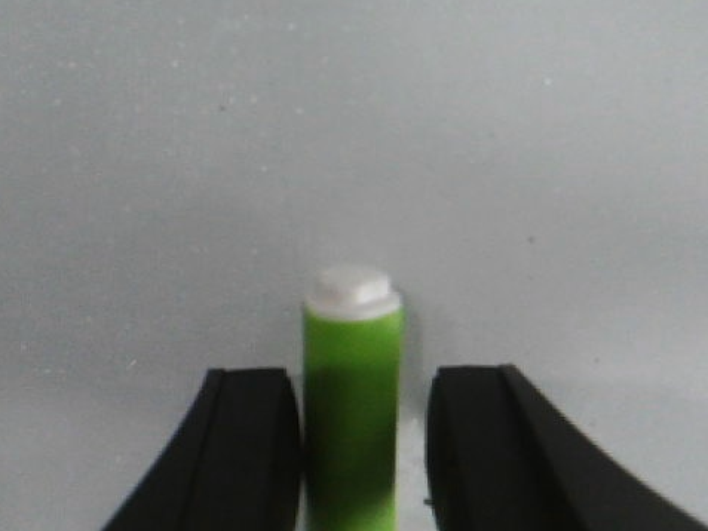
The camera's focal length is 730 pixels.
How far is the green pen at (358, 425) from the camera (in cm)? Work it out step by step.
Actual span ≈ 1.4 cm
Edge pixels: (305, 424), (394, 427)
Apparent span = √((394 - 305)² + (427 - 424)²) = 89 px
Distance = focal length · actual span / apparent span = 730 · 1.4 / 89 = 11.5 cm
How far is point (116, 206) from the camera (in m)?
0.119
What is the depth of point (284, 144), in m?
0.117
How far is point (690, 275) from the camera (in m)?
0.124
